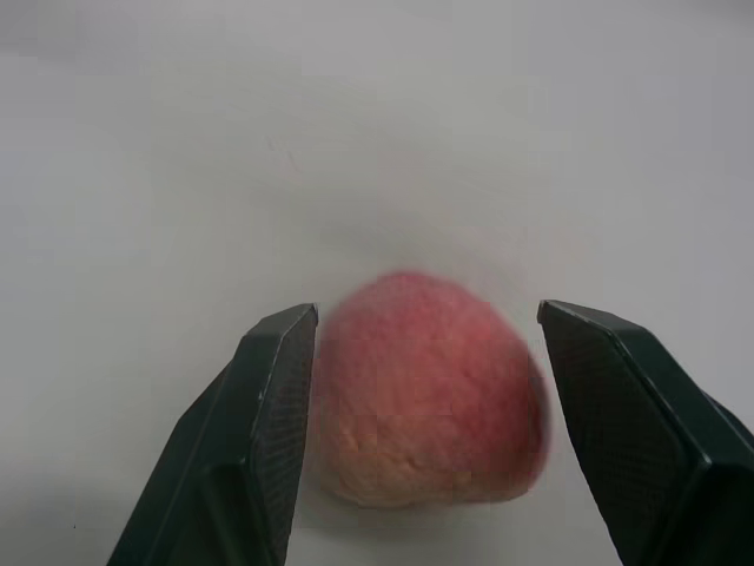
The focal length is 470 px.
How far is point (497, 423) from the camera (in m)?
0.080
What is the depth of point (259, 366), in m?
0.068
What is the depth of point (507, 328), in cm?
9.1
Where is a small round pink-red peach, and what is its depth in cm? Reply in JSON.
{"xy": [427, 389], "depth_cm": 8.5}
